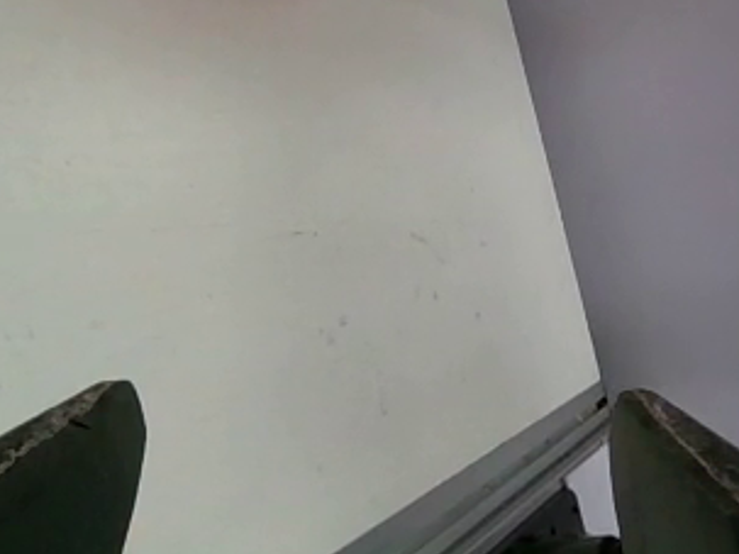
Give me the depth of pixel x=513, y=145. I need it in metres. ~0.734 m.
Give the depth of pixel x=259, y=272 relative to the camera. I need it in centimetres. ~46.1 cm.
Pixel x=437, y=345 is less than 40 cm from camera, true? No.
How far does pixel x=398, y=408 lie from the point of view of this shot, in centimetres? ~53.3 cm.
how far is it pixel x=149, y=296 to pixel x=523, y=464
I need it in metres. ~0.342 m.
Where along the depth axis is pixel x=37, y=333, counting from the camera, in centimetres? ~35.2 cm.
